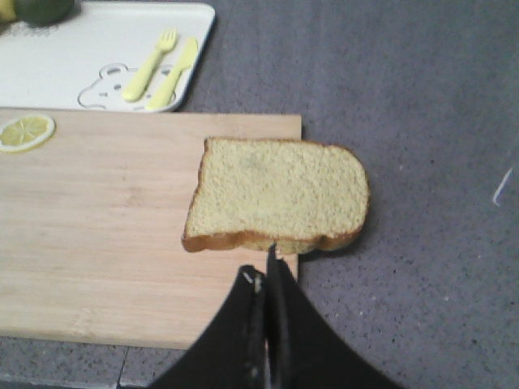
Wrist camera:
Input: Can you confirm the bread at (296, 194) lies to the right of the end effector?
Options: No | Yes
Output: Yes
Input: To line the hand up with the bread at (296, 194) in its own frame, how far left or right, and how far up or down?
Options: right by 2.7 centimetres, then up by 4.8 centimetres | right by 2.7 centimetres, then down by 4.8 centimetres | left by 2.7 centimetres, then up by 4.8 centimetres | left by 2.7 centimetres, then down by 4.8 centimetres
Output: right by 2.7 centimetres, then down by 4.8 centimetres
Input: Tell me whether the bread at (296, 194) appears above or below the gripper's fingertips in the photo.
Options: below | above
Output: above
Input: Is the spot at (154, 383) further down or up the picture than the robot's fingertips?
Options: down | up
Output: down
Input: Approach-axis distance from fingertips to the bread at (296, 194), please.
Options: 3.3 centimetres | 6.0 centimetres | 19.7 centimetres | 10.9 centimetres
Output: 19.7 centimetres
